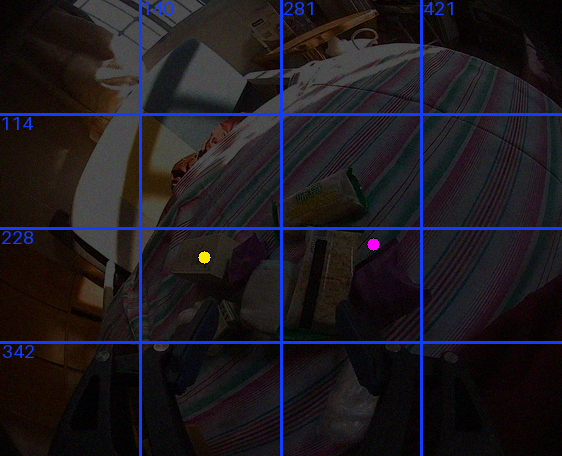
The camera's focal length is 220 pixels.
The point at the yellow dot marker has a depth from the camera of 9.7 inches.
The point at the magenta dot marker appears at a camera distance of 7.3 inches.
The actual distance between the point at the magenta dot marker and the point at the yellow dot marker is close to 7.3 inches.
